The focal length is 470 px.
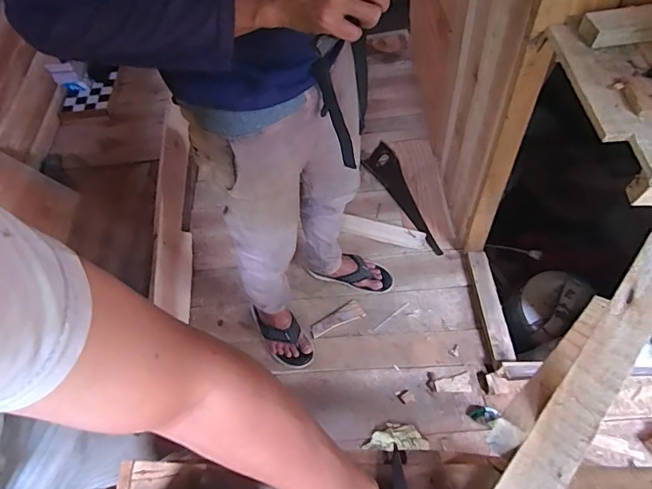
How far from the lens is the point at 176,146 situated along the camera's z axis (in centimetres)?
178.3

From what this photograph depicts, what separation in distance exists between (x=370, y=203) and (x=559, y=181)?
641 millimetres

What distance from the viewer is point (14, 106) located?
1.807 metres

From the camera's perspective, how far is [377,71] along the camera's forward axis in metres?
1.970

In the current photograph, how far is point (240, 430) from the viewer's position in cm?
33.9

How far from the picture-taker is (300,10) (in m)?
0.454

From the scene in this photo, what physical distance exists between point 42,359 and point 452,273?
133.5 cm

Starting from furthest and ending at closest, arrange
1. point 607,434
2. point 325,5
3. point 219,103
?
1. point 607,434
2. point 219,103
3. point 325,5

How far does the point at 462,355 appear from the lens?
129.8 cm

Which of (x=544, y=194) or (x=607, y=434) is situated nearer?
(x=607, y=434)

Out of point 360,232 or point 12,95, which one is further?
point 12,95

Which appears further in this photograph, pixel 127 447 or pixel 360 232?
pixel 360 232

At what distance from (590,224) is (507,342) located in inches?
21.26

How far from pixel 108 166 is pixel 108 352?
6.070ft

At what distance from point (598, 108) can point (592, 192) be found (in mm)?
910

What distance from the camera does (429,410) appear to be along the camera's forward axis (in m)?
1.231

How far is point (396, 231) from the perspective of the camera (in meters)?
1.498

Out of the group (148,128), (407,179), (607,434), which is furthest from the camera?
(148,128)

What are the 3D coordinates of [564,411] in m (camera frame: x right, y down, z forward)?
(0.268, 0.186, 0.540)

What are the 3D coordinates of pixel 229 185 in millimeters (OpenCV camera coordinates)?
(-155, -97, 739)

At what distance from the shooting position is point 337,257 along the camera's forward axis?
52.68 inches

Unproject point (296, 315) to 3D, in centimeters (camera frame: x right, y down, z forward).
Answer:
(-8.8, 20.6, 139.3)

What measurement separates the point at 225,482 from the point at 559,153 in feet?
4.847
